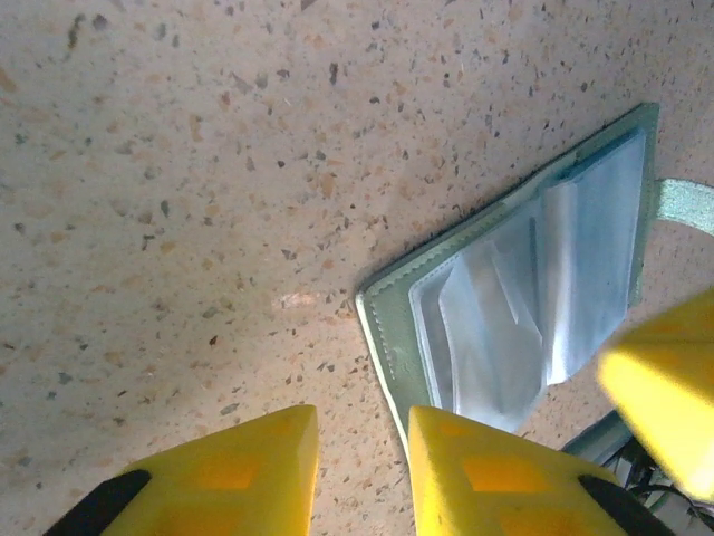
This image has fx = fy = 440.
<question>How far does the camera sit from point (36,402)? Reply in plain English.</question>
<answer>Depth: 8.1 centimetres.</answer>
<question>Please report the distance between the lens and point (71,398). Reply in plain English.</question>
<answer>That's 8.4 centimetres.</answer>
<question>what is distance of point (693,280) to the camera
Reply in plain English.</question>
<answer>30.0 centimetres.</answer>
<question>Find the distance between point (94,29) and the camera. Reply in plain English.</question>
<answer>Its depth is about 6.9 centimetres.</answer>
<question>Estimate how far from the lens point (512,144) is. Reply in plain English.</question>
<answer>Close to 13.8 centimetres.</answer>
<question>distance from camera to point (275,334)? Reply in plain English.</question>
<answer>Around 10.7 centimetres.</answer>
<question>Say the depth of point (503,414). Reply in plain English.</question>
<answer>I'd estimate 16.9 centimetres.</answer>
